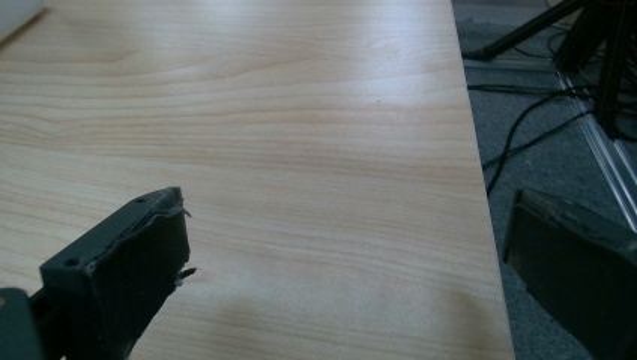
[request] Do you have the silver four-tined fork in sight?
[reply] no
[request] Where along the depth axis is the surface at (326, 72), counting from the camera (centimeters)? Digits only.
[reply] 18.1
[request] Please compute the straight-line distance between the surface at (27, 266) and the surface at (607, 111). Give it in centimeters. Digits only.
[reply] 125.9
